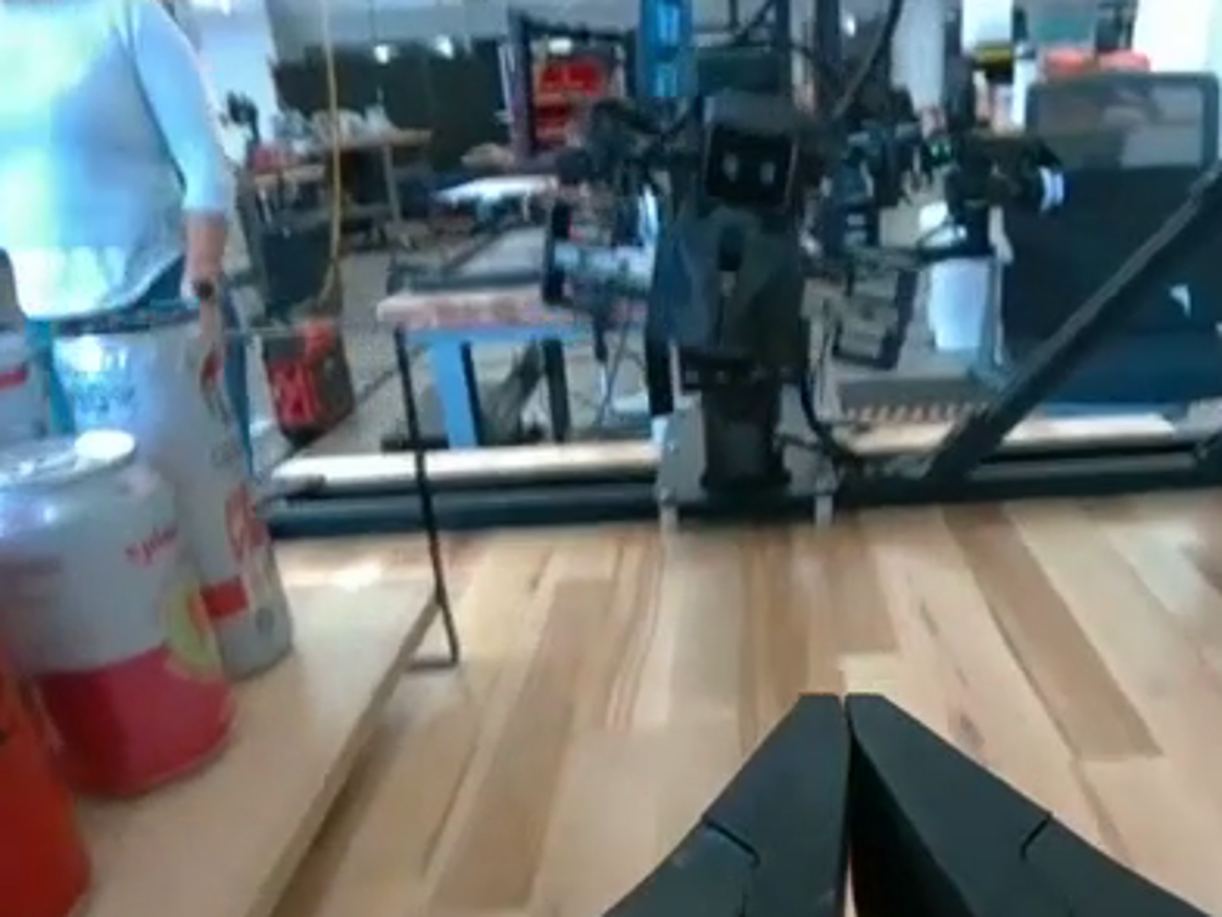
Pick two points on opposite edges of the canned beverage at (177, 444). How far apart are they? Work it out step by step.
Real size ≈ 15.8 cm
Opposite edges: (113, 316), (282, 654)
Size in pixels = √((282 - 113)² + (654 - 316)²) = 378 px
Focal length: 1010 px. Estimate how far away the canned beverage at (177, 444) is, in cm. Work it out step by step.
Depth = focal length · real size / size in pixels = 1010 · 15.8 / 378 = 42.2 cm
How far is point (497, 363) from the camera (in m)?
1.989
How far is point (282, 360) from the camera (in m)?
3.528
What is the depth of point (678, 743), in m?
0.469
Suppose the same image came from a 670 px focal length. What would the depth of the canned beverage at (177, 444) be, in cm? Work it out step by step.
Depth = focal length · real size / size in pixels = 670 · 15.8 / 378 = 28.0 cm
